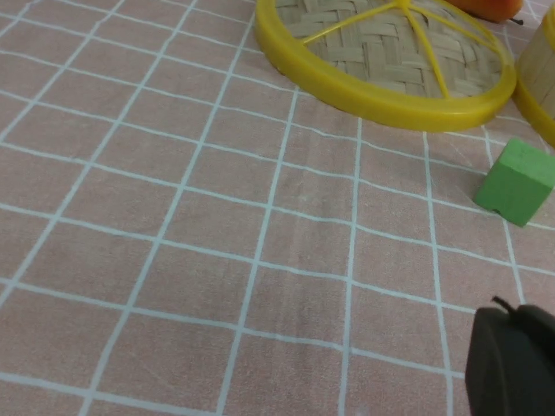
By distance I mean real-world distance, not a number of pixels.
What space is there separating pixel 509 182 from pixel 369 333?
0.450ft

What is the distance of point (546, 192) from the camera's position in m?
0.299

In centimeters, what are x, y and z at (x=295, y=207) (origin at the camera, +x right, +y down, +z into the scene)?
(1.0, 0.0, 29.3)

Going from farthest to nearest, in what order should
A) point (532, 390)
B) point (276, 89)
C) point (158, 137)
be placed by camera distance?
1. point (276, 89)
2. point (158, 137)
3. point (532, 390)

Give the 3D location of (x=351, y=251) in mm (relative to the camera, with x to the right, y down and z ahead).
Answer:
(40, 23, 278)

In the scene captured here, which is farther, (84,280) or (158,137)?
(158,137)

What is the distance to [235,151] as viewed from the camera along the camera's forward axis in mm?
315

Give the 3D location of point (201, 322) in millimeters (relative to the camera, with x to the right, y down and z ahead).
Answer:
(-33, 50, 231)

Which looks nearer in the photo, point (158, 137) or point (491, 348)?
point (491, 348)

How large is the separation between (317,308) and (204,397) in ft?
0.222

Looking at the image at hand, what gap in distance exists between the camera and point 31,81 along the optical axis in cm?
32.3

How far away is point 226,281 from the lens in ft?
0.816

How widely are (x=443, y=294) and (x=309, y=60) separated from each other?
7.46 inches

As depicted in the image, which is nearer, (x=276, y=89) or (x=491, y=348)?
(x=491, y=348)

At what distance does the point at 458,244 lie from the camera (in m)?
0.298

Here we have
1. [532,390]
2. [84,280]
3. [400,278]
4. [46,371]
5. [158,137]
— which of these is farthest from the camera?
[158,137]

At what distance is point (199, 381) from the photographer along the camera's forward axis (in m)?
0.212

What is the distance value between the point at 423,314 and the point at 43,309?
17.4 centimetres

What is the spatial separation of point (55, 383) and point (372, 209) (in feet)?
0.606

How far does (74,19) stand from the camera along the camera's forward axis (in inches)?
14.89

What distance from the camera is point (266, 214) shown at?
0.284m

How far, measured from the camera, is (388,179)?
326 mm

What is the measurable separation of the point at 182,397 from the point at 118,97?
7.76 inches
